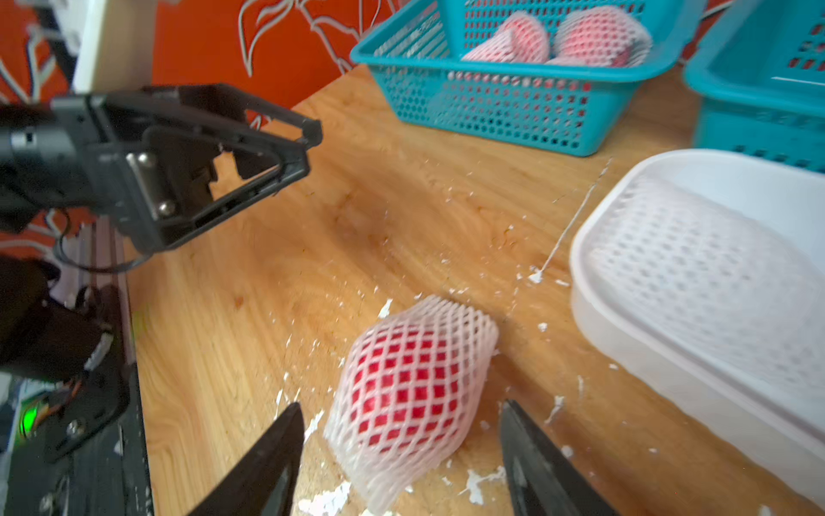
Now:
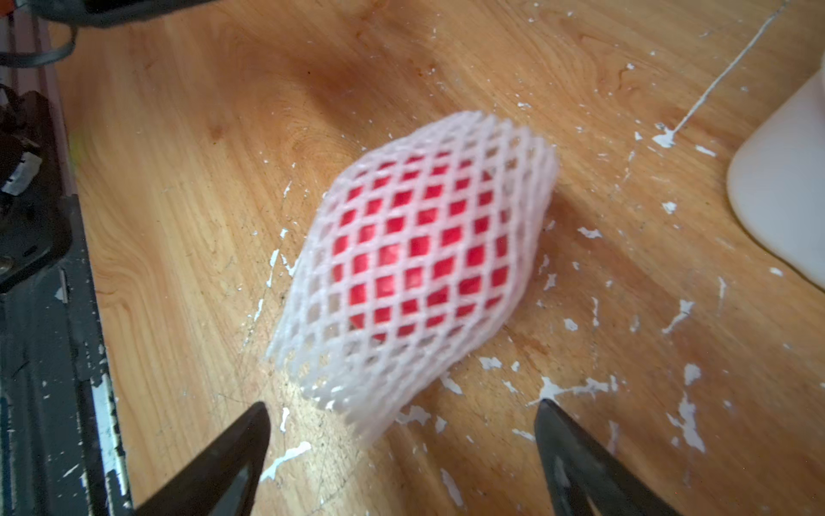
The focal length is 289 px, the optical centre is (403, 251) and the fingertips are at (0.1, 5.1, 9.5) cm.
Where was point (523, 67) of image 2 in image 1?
[444, 234]
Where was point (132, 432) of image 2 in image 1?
out of view
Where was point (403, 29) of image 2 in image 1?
[366, 212]
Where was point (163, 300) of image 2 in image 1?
[197, 442]
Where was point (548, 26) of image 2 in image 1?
[458, 203]
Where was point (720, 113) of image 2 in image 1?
[569, 254]
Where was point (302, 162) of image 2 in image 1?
[299, 318]
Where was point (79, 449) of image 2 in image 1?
out of view
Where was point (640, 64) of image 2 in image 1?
[517, 225]
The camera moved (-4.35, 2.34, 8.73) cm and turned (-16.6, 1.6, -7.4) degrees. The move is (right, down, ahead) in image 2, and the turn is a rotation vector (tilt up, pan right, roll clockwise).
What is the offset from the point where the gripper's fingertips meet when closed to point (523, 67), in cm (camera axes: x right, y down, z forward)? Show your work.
In image 1: (444, 234)
Lens distortion: small, but non-square pixels can throw off triangulation
Depth ≈ 20.9 cm
Right of the camera ≈ 8.7 cm
Down from the camera ≈ -12.4 cm
Offset = (right, down, depth) − fingertips = (8.7, -12.4, 20.9) − (0.1, 5.1, 9.5) = (8.6, -17.5, 11.4) cm
Between the fingers? no
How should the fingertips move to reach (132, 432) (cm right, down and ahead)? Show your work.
In image 1: out of view, so can't triangulate
Depth ≈ 15.8 cm
Right of the camera ≈ -14.8 cm
Down from the camera ≈ 9.3 cm
Offset = (right, down, depth) − fingertips = (-14.8, 9.3, 15.8) − (0.1, 5.1, 9.5) = (-14.9, 4.2, 6.3) cm
Between the fingers? no
